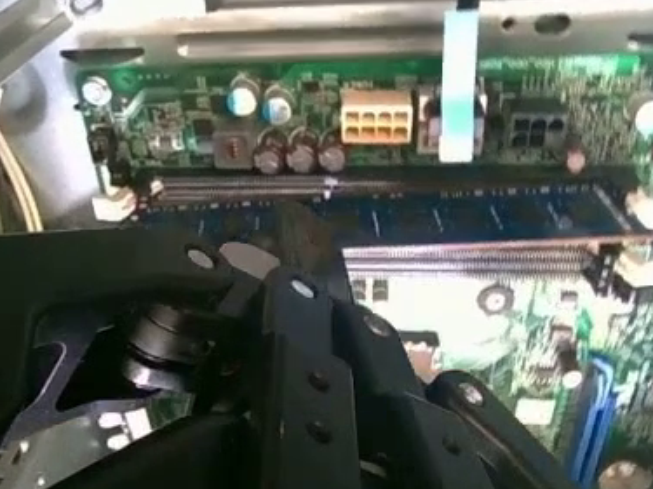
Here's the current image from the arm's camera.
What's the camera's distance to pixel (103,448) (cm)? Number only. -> 23.2
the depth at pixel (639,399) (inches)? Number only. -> 9.8
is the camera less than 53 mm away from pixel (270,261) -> no
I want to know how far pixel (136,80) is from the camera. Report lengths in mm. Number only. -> 191
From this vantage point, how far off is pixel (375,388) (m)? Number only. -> 0.103
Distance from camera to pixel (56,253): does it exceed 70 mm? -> yes
